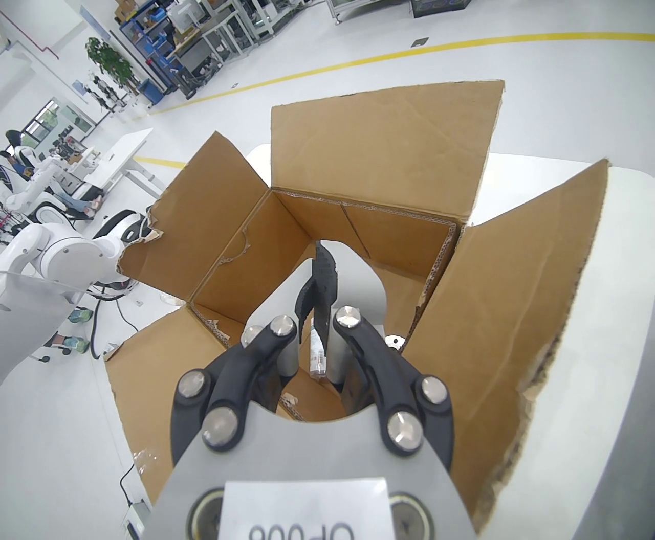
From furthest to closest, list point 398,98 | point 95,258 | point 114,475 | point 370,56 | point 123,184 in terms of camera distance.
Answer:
1. point 123,184
2. point 370,56
3. point 114,475
4. point 95,258
5. point 398,98

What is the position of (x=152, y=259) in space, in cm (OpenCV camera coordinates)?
(-22.1, 0.2, 31.3)

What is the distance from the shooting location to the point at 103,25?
3962 mm

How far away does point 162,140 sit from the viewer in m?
3.615

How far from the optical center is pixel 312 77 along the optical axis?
99.72 inches

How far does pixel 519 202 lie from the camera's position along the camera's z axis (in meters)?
0.368

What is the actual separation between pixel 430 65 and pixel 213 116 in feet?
8.940

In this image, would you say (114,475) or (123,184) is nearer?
(114,475)

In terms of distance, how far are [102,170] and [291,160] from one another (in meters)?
2.338

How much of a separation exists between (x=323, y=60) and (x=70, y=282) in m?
3.274

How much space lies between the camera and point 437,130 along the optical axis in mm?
226

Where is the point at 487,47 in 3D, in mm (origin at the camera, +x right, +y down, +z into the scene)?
(1236, -1552, 1647)

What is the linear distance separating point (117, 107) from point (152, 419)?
735.2cm

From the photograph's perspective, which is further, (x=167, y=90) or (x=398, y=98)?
(x=167, y=90)

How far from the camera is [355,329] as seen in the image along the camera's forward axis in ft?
0.269

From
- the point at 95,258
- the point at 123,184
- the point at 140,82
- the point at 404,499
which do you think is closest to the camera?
the point at 404,499

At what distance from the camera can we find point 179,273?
1.126ft

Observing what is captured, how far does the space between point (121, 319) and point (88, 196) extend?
2737mm

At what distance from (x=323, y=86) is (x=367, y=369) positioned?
2843 millimetres

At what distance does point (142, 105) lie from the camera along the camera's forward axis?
5024mm

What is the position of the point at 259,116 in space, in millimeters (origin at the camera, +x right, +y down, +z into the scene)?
(-667, -1521, 2597)

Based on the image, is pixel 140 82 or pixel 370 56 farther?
pixel 140 82

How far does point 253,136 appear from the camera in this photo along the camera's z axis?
7.937 ft
